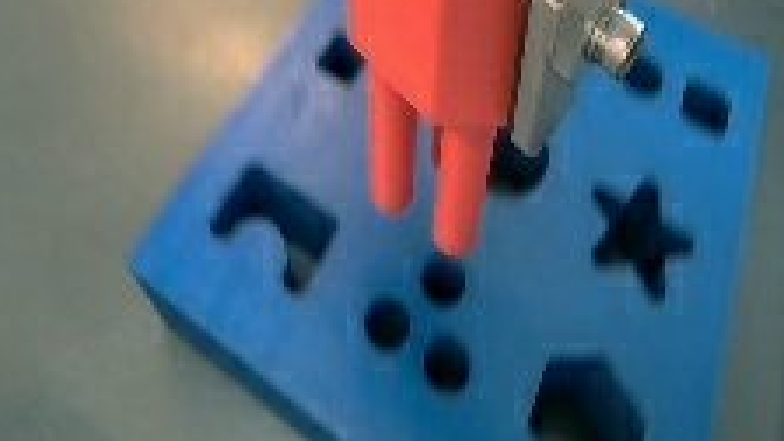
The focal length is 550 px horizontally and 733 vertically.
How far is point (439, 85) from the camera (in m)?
0.12
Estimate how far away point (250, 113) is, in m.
0.26
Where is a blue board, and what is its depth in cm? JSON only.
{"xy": [498, 428], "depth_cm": 19.8}
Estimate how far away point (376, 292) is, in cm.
22.0
